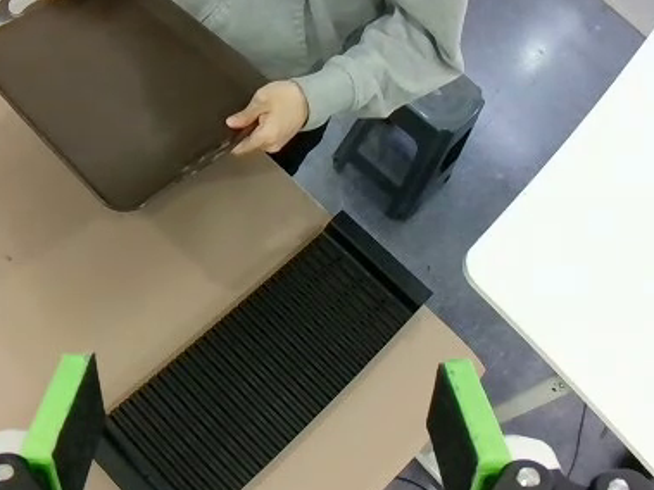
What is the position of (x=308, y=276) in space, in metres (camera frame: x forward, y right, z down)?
(0.861, -0.026, 0.044)

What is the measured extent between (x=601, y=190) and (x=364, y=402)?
2.064 feet

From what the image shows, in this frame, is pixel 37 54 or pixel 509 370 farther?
pixel 509 370

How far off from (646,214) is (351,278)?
63.9cm

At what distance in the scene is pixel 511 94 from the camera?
2.453 metres

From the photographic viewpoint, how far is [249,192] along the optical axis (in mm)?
919

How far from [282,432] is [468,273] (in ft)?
1.271

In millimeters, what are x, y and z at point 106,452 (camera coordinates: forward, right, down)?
(681, -256, 252)

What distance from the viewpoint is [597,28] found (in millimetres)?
2859

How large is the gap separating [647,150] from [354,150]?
100.4 cm

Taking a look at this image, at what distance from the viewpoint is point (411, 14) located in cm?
77.7

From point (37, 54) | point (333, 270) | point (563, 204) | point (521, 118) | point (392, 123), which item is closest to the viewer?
point (37, 54)

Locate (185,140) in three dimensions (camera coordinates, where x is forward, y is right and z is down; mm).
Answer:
(737, -172, -127)

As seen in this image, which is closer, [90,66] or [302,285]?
[90,66]

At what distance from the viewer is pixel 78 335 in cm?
76.4

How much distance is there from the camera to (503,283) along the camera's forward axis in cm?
95.8

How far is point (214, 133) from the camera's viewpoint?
2.468ft

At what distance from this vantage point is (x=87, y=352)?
0.758 m

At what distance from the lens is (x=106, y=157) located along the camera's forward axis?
0.690m

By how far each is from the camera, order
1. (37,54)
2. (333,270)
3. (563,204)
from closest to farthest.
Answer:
(37,54) < (333,270) < (563,204)

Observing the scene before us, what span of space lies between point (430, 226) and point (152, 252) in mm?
1357

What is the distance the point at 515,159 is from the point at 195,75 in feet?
5.715
